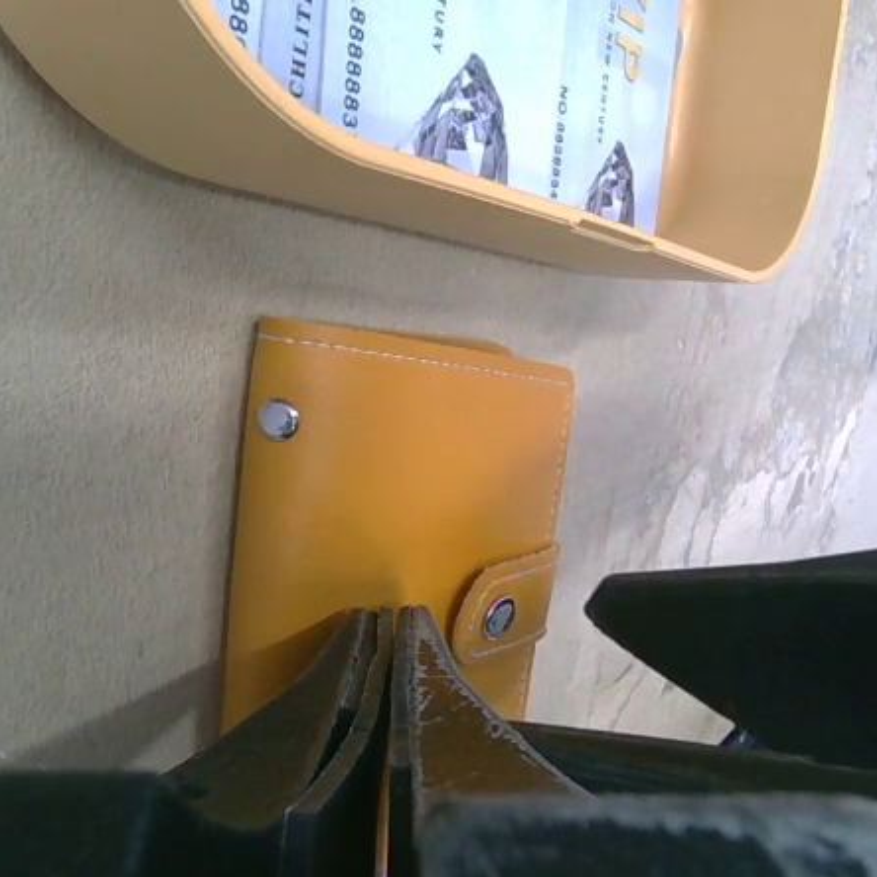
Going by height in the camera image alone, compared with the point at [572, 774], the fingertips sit higher.
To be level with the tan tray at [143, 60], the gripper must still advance 8 mm.
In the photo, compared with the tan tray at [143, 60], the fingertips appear lower.
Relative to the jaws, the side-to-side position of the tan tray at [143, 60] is 22 mm left.
